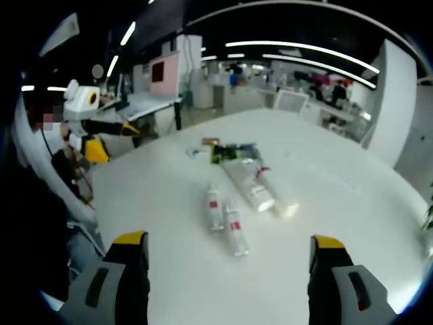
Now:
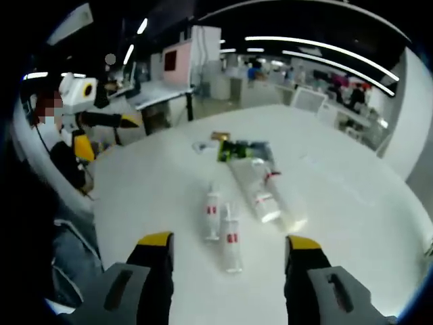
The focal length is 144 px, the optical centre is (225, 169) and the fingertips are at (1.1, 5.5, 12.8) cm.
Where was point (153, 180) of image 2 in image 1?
[152, 185]
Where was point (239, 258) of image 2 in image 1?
[244, 242]
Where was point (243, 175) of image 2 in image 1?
[236, 173]
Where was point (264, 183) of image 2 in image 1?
[256, 178]
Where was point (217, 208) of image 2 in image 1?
[218, 202]
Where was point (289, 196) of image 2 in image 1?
[280, 188]
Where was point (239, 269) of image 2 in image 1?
[245, 252]
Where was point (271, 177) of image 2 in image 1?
[262, 172]
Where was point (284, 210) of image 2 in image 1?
[276, 199]
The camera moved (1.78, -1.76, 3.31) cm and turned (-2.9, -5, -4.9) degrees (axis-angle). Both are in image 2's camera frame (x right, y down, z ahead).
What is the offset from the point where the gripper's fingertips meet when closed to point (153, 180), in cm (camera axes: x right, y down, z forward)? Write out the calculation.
Match in image 1: (152, 185)
Lens distortion: small
Without the rotation = (152, 185) rotated by (2.9, 5, 4.9) degrees = (167, 172)
Disparity in x = 167 - 153 = 14 px
Pixels from centre = 167 - 225 = -58 px
Depth = (focal length * move right - pixels from centre * move ahead) / disparity = (144 * 1.78 - (-58) * 3.31) / 14 = (256.32 - (-191.98)) / 14 = 448.3 / 14 = 32.0 cm
Right of the camera ~ -17.6 cm
Down from the camera ~ 2.8 cm
From the fingertips = (right, down, depth) - fingertips = (-17.6, 2.8, 32.0) - (1.1, 5.5, 12.8) = (-18.7, -2.7, 19.2) cm
Would the fingertips close on that exact spot? no
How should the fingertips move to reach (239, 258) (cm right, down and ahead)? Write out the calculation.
Match in image 1: (244, 242)
Lens distortion: too large to triangulate
Depth ~ 17.2 cm
Right of the camera ~ 2.0 cm
Down from the camera ~ 12.5 cm
From the fingertips = (right, down, depth) - fingertips = (2.0, 12.5, 17.2) - (1.1, 5.5, 12.8) = (0.9, 7.0, 4.4) cm
Would the fingertips close on that exact spot? no
